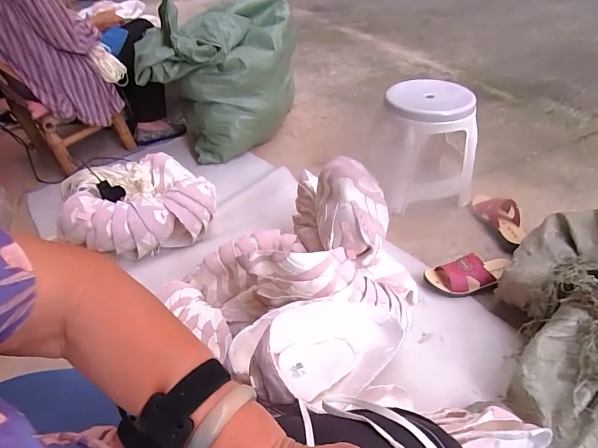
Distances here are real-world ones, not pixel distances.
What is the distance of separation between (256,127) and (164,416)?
1257 millimetres

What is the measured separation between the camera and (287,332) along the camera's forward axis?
538mm

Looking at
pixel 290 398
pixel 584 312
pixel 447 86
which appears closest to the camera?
pixel 290 398

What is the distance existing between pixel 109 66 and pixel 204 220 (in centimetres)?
69.4

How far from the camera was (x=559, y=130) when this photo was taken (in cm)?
150.7

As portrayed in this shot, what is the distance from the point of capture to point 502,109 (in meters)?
1.671

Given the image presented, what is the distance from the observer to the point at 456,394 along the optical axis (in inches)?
28.94

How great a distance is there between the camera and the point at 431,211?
42.37 inches

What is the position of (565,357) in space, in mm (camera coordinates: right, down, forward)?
(494, 250, 694)

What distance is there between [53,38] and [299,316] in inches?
46.36

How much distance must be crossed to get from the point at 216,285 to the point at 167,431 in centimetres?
58.6

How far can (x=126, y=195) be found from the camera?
107.4 cm

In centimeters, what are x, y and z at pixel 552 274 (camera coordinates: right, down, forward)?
(49.3, 10.0, 73.4)

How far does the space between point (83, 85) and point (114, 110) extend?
0.427 ft

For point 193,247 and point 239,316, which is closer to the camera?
point 239,316

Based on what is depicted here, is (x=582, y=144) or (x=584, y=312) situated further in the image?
(x=582, y=144)

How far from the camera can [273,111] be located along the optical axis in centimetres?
137.2

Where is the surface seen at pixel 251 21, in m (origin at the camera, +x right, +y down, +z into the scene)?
(-0.188, -0.786, 1.483)

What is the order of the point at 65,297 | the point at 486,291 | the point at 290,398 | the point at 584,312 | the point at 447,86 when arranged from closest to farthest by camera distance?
the point at 65,297, the point at 290,398, the point at 584,312, the point at 486,291, the point at 447,86

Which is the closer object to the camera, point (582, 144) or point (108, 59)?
point (108, 59)

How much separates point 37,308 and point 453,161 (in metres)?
1.344

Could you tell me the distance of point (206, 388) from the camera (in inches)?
9.92

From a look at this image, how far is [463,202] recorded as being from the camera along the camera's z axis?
111.4 centimetres
